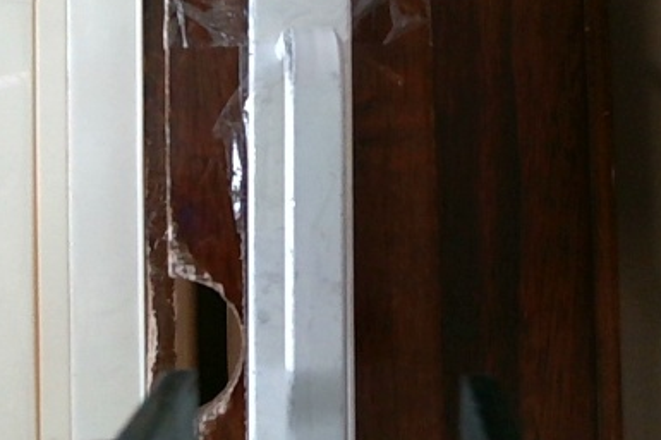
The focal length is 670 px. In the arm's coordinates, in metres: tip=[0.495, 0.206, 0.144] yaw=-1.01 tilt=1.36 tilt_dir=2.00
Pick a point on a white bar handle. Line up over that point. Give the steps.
White bar handle: at (299, 281)
Spot straight below the gripper: (319, 365)
Gap right in the picture ≈ -0.002 m
Gap up in the picture ≈ 0.021 m
Picture right, in the arm's axes = (cos(yaw), sin(yaw)) = (cos(-1.01), sin(-1.01)) = (0.532, -0.847)
Picture up, in the arm's axes = (-sin(yaw), cos(yaw)) = (0.847, 0.532)
Move = gap right · picture right + gap up · picture up = -0.002 · (0.532, -0.847) + 0.021 · (0.847, 0.532) = (0.017, 0.013) m
New position = tip + move = (0.495, 0.206) + (0.017, 0.013) = (0.512, 0.219) m
Length of the move = √(0.017² + 0.013²) = 0.021 m
Lined up before the move (within 0.02 m)? 0.021 ≥ 0.02, so no
